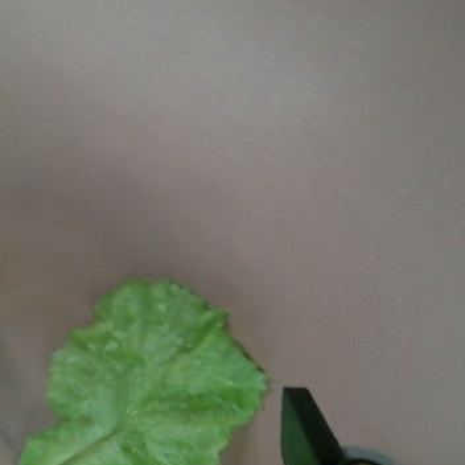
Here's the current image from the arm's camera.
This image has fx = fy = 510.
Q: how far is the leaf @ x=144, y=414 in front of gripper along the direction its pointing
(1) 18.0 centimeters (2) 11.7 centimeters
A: 2
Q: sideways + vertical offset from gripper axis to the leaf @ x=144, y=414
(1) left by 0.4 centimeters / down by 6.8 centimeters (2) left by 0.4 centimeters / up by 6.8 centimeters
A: 1
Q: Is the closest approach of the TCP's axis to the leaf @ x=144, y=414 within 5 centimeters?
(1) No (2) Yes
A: 1
